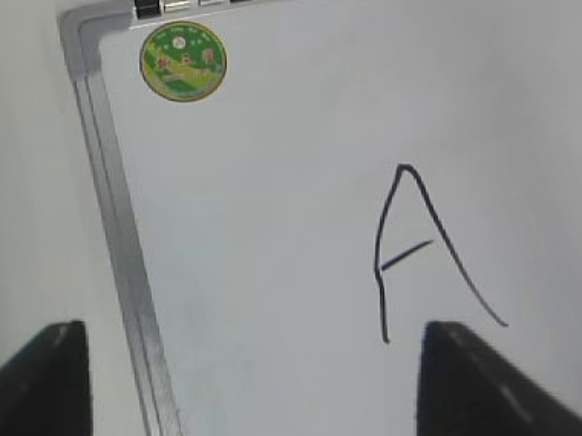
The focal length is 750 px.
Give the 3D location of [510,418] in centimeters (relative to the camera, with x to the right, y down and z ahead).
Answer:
(2.6, 2.3, 9.3)

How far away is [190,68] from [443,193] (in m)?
0.176

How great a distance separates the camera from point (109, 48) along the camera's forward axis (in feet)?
1.504

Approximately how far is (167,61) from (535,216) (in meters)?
0.250

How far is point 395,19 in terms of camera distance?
49.8 cm

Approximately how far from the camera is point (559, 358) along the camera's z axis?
473 mm

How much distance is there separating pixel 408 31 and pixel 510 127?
3.57 inches

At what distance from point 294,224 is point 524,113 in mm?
170

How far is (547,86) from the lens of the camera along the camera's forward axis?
0.508 metres

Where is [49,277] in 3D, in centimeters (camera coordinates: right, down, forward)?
(-13.9, 3.5, 42.9)

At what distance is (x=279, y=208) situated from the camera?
45.9cm

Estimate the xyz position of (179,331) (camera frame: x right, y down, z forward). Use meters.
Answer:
(-0.064, 0.065, 0.434)

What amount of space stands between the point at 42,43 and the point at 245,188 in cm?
15.6

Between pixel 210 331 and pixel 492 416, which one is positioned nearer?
pixel 492 416

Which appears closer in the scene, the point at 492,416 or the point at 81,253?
the point at 492,416

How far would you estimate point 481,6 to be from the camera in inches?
20.12

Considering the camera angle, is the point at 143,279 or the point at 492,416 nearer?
the point at 492,416

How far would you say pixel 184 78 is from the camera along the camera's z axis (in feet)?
1.520

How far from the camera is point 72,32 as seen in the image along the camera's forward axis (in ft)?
1.492

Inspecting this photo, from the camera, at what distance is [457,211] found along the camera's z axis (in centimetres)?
47.9

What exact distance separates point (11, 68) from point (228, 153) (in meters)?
0.144
